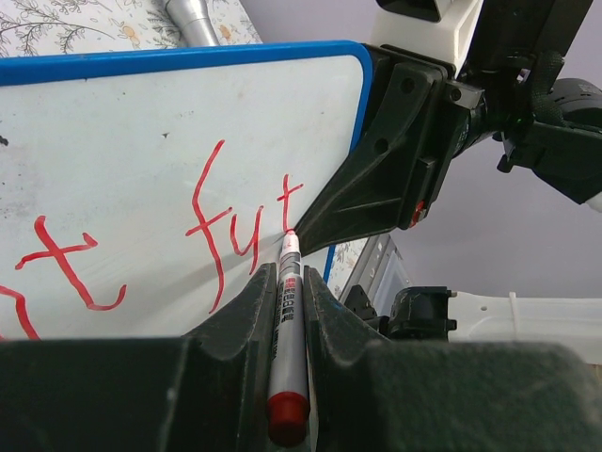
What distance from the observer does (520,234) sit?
622 millimetres

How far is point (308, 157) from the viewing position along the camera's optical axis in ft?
0.610

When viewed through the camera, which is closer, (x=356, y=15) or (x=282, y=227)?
(x=282, y=227)

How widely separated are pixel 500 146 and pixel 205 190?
55.6cm

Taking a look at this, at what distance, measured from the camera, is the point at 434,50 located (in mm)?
197

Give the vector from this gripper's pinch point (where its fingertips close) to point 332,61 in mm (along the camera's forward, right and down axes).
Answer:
(12, 19, -92)

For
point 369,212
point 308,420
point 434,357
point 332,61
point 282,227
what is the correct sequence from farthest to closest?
point 369,212 > point 282,227 > point 332,61 > point 308,420 > point 434,357

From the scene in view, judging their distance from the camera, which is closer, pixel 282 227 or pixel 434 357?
pixel 434 357

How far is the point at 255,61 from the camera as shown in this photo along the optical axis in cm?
13.6

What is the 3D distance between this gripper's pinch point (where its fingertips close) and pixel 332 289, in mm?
382

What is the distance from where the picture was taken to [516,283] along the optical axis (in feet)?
2.200

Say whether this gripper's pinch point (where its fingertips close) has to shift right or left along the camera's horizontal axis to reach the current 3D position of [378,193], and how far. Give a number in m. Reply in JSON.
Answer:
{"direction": "right", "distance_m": 0.053}

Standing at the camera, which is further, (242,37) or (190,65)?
(242,37)

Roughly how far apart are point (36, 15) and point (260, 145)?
27.7 cm

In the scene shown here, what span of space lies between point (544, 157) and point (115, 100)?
25.8cm

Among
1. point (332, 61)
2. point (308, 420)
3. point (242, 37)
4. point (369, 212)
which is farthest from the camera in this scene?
point (242, 37)

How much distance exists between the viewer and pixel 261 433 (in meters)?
0.077

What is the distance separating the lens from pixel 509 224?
2.038 feet

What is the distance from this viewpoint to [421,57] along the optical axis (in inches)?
7.88

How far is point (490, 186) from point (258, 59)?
57.5 cm

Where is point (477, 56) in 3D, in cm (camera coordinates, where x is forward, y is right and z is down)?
(22.9, 11.5, -10.8)

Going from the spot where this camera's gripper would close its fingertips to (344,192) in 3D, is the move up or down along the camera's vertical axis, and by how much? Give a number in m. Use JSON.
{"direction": "up", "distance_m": 0.038}

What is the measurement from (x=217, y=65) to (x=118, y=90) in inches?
1.38

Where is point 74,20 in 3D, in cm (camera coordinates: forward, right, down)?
(32.6, -19.6, -18.7)

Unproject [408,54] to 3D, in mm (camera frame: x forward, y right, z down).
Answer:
(203, 64, -97)

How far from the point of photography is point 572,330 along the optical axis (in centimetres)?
34.9

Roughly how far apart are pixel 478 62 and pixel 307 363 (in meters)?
0.226
